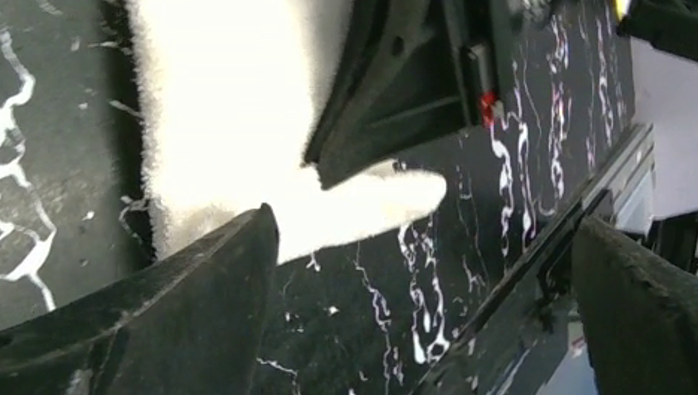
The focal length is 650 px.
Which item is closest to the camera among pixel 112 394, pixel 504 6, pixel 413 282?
pixel 112 394

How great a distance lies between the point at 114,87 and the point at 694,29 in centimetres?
25.4

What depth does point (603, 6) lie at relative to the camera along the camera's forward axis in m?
0.673

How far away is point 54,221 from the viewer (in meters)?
0.238

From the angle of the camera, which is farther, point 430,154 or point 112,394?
point 430,154

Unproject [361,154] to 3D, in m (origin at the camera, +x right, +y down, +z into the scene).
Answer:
(0.007, -0.021, 0.315)

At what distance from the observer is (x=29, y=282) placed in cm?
23.4

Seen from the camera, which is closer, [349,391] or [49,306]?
[49,306]

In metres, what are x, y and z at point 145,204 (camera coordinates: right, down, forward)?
(-0.078, 0.002, 0.264)

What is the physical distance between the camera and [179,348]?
0.102 metres

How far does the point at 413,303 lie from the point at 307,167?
15.0cm

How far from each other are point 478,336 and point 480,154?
140 mm

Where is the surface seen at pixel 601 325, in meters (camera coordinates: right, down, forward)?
(0.048, 0.024, 0.119)

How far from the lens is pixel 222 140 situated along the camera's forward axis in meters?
0.270

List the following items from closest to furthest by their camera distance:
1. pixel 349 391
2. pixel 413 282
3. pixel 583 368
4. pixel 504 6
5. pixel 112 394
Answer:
pixel 112 394 → pixel 504 6 → pixel 349 391 → pixel 413 282 → pixel 583 368

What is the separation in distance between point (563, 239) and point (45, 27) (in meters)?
0.513

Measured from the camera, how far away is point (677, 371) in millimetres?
82

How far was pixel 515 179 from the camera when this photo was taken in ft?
1.734

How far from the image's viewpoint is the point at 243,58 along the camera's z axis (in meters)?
0.271

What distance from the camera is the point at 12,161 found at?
0.225 m

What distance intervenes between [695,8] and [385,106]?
153 mm

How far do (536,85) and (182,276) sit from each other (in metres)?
0.493

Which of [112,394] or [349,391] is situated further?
[349,391]
